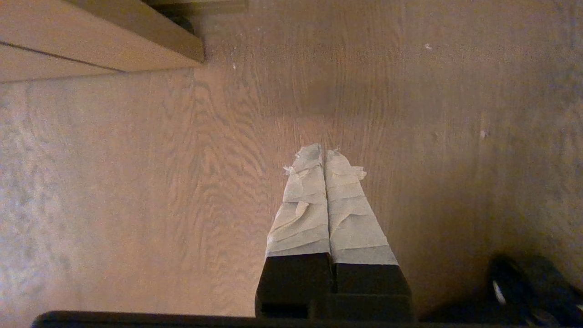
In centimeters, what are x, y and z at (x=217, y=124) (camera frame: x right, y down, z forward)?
(-14.2, -8.6, 56.9)

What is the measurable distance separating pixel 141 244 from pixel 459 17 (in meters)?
0.752

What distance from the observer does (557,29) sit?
0.498 m

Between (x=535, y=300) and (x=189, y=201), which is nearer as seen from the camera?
(x=535, y=300)

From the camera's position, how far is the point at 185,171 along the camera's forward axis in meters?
0.590

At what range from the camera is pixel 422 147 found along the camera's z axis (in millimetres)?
548

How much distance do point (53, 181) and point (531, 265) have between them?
3.015 ft

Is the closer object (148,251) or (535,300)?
(535,300)

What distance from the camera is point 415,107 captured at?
0.537m

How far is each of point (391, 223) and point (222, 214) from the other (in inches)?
13.28

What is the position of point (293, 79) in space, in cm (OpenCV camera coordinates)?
(0.3, -16.5, 54.4)

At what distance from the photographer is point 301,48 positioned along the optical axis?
53.4cm

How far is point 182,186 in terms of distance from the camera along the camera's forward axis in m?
0.596

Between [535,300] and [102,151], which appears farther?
[102,151]

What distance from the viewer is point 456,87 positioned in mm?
526

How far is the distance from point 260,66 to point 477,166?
1.455ft

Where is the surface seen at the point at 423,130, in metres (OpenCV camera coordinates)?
(0.242, -0.070, 0.543)

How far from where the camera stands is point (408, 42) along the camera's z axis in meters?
0.519

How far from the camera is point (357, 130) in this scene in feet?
1.809

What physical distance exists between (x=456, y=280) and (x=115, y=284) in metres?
0.724
